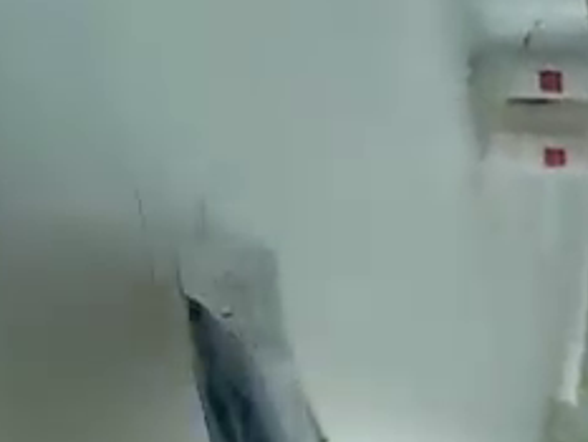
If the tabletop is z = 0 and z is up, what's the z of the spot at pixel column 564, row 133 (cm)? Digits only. 5.9
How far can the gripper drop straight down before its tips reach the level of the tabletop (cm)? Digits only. 4.4
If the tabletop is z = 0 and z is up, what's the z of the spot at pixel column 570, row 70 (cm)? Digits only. 6.5
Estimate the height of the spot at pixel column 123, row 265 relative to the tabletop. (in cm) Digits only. 0.0
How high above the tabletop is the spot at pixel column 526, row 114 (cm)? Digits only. 3.3
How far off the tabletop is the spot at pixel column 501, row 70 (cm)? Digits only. 1.9
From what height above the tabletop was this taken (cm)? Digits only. 10.8
